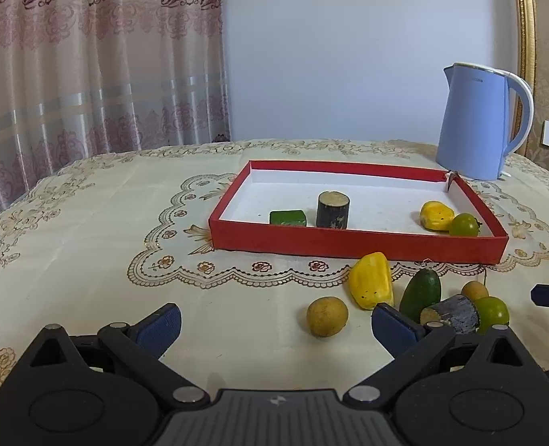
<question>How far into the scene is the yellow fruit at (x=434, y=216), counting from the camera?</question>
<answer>Around 318 mm.</answer>
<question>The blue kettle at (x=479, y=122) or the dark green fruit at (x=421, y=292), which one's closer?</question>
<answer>The dark green fruit.</answer>
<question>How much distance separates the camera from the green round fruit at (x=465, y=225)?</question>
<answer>Around 282 mm.</answer>
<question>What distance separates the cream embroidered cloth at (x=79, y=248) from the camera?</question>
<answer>Around 307 mm.</answer>
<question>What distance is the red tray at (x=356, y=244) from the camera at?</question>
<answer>Around 271 mm.</answer>
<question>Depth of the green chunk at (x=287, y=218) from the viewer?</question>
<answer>Around 290 mm.</answer>
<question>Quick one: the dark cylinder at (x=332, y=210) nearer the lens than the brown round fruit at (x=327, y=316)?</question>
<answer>No.</answer>
